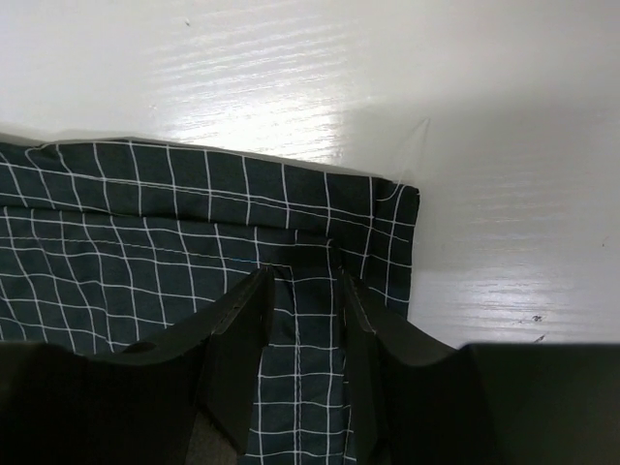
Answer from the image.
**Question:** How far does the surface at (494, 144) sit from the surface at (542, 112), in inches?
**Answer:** From the surface at (542, 112) to the surface at (494, 144) it is 0.7 in.

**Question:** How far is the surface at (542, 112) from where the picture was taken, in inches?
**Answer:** Looking through the camera, the surface at (542, 112) is about 4.9 in away.

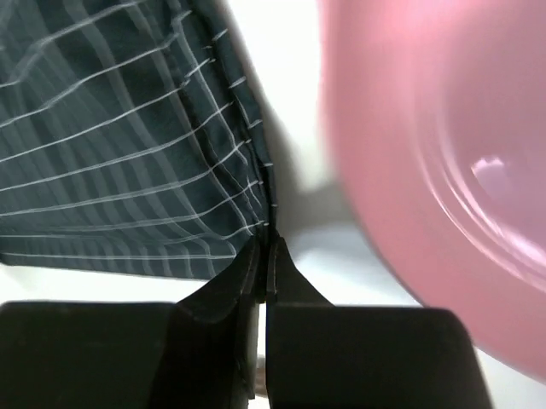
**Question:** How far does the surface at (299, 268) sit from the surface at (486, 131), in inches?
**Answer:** From the surface at (486, 131) to the surface at (299, 268) it is 4.0 in.

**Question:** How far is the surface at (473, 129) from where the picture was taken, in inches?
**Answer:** Looking through the camera, the surface at (473, 129) is about 4.0 in away.

